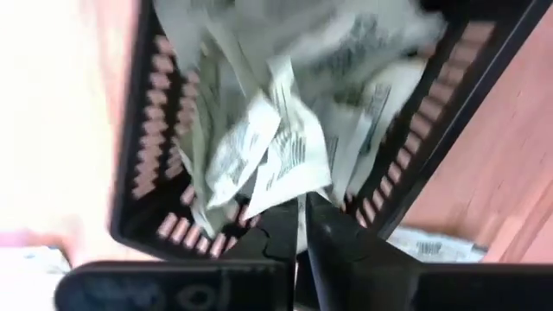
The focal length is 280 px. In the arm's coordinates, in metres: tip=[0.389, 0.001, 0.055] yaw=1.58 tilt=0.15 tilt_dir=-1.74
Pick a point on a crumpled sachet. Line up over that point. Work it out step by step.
Crumpled sachet: pixel (276, 160)
Going straight down, the gripper lands at: (309, 162)
Offset right in the picture ~ -0.012 m
Offset up in the picture ~ 0.015 m
Picture right, in the arm's axes = (cos(yaw), sin(yaw)) = (cos(1.58), sin(1.58)) = (-0.009, 1.000)
Picture up, in the arm's axes = (-sin(yaw), cos(yaw)) = (-1.000, -0.009)
Move = offset right * picture right + offset up * picture up = -0.012 * (-0.009, 1.000) + 0.015 * (-1.000, -0.009) = (-0.015, -0.012) m
New position = tip + move = (0.389, 0.001) + (-0.015, -0.012) = (0.374, -0.011) m
Length of the move = sqrt((-0.015)**2 + (-0.012)**2) = 0.019 m
Lined up to begin with (within 0.02 m)? 0.019 < 0.02, so yes
